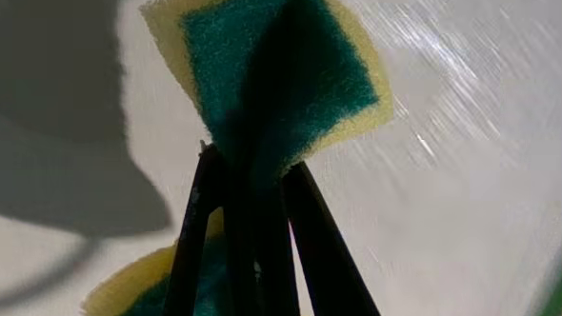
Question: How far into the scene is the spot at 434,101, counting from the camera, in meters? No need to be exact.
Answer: About 0.23 m

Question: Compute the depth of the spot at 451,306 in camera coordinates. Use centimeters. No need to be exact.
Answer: About 26 cm

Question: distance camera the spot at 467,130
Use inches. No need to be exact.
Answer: About 9 in

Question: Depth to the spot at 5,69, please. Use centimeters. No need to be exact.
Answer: About 17 cm

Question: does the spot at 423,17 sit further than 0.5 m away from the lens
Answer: No

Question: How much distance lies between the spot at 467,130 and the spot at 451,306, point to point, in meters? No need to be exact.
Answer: About 0.07 m

